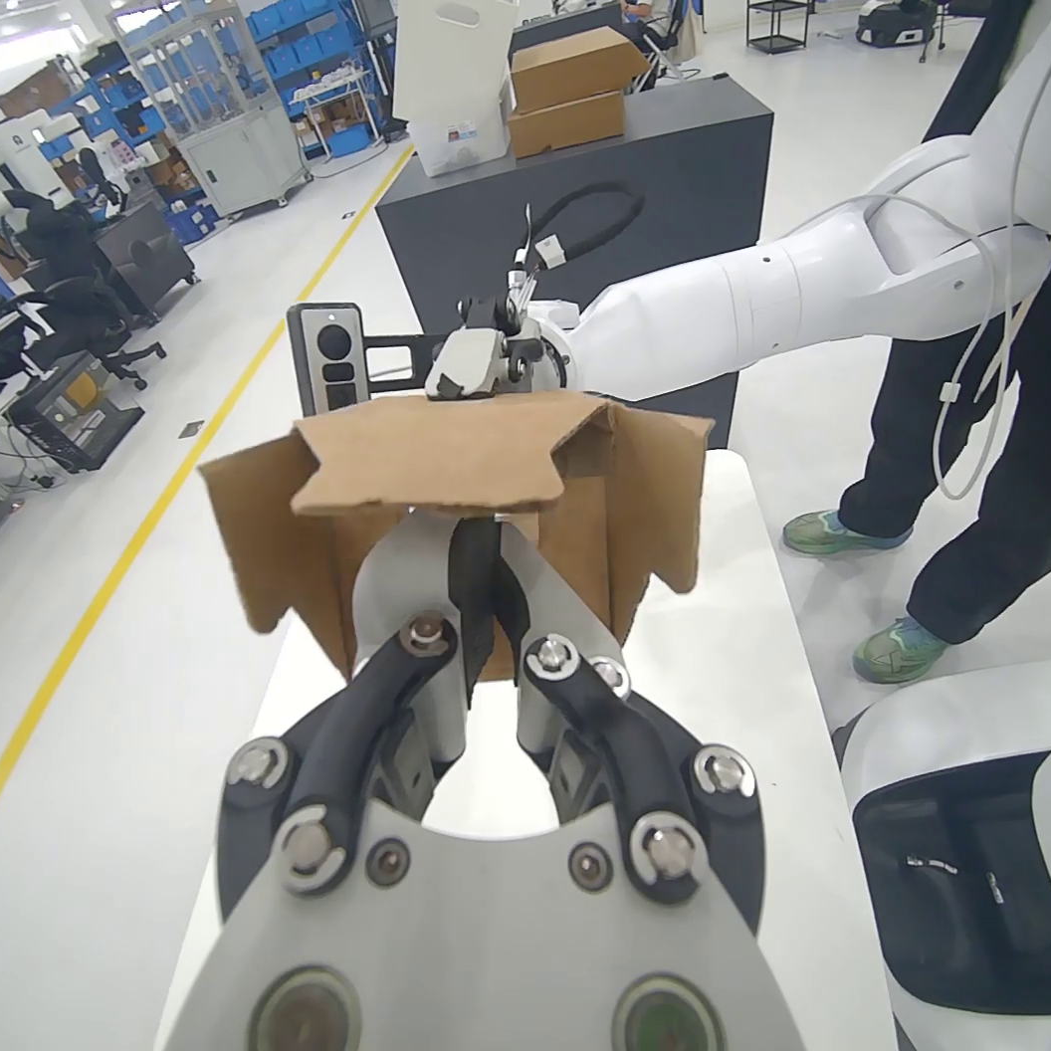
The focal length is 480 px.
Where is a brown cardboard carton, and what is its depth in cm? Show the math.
Position in the image: (598, 60)
Endpoints: (512, 81), (640, 52)
Apparent size = √((640 - 512)² + (81 - 52)²) = 131 px
Real size ≈ 22.0 cm
Depth = focal length · real size / apparent size = 480 · 22.0 / 131 = 80.6 cm
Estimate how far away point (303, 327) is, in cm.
24.4
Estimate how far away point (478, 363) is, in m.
0.168
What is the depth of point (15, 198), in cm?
280.8
